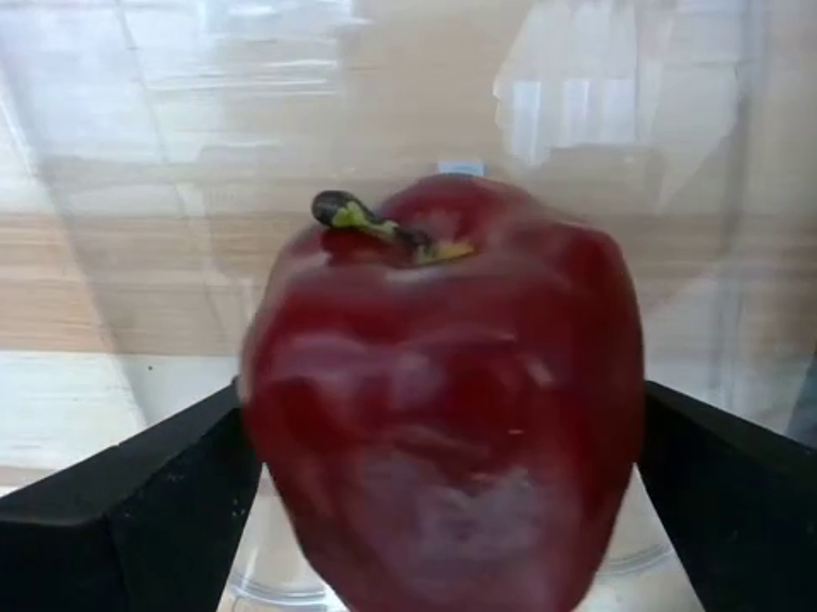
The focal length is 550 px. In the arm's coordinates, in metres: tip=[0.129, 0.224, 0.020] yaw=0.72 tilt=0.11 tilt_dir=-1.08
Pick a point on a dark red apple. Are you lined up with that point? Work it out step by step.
Dark red apple: pixel (443, 383)
Where the gripper would land: (449, 403)
Error right in the image ≈ -0.004 m
Error up in the image ≈ 0.023 m
Image right, in the arm's axes = (cos(yaw), sin(yaw)) = (cos(0.72), sin(0.72)) = (0.752, 0.659)
Image up, in the arm's axes = (-sin(yaw), cos(yaw)) = (-0.659, 0.752)
Move = error right · image right + error up · image up = -0.004 · (0.752, 0.659) + 0.023 · (-0.659, 0.752) = (-0.018, 0.015) m
New position = tip + move = (0.129, 0.224) + (-0.018, 0.015) = (0.111, 0.239) m
Length of the move = √((-0.018)² + 0.015²) = 0.023 m
Lined up (within 0.02 m)? 0.023 ≥ 0.02, so no
